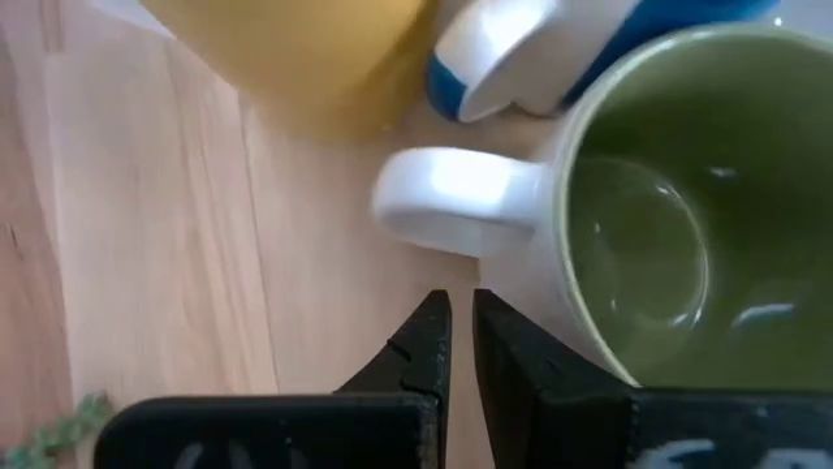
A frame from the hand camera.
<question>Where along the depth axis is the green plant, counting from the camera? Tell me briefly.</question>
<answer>19.3 cm from the camera.</answer>
